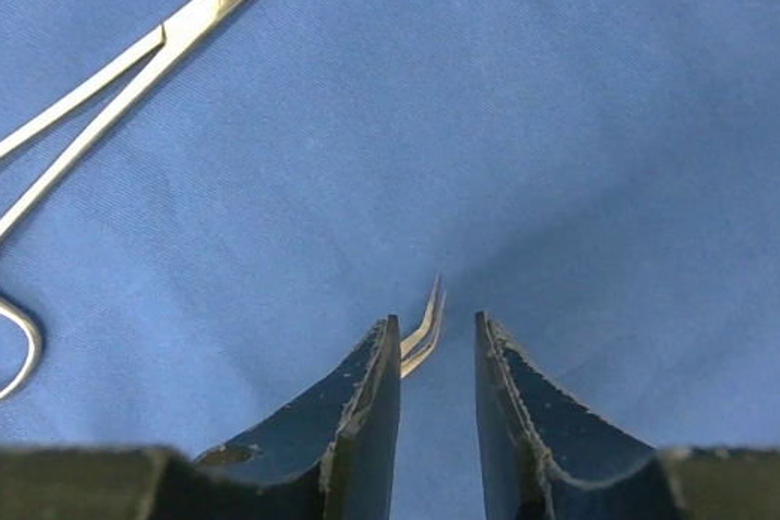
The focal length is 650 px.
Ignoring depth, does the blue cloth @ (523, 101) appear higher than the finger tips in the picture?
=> Yes.
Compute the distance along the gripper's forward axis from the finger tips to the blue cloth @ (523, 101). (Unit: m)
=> 0.052 metres or so.
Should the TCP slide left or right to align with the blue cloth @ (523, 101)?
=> Looks like right.
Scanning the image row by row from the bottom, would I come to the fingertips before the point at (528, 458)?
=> No.
